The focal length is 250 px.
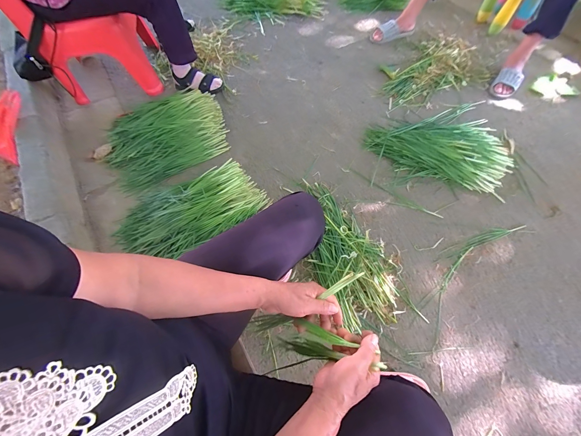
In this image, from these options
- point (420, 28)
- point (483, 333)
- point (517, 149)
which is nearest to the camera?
point (483, 333)

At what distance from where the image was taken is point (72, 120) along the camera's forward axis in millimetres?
1120

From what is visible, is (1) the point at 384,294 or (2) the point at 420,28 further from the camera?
(2) the point at 420,28

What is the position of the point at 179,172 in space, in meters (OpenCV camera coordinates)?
(-0.439, -0.180, 0.979)

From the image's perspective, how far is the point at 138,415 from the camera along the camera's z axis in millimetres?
193

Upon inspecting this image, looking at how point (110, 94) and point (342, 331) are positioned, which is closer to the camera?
point (342, 331)

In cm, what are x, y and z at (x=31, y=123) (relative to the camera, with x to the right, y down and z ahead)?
(-98.4, -35.8, 93.7)

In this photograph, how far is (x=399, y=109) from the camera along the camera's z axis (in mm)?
1127

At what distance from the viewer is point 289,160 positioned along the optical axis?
99.5 cm

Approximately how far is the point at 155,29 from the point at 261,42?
537mm

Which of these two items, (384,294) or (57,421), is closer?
(57,421)

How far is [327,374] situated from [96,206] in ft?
3.36

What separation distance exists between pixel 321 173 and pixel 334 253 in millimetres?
335

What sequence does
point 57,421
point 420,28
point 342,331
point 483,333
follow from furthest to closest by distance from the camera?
point 420,28
point 483,333
point 342,331
point 57,421

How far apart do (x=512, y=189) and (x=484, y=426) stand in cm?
80.7

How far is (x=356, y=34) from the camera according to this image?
4.470ft

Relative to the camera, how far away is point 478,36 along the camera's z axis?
138.4 centimetres

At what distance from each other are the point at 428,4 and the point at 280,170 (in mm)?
1472

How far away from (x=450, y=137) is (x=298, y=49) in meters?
0.85

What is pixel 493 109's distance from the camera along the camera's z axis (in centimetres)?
114.4

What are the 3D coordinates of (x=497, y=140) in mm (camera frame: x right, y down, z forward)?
(880, -328, 1048)

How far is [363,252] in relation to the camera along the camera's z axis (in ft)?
2.62

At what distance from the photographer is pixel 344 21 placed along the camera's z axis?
140.5cm
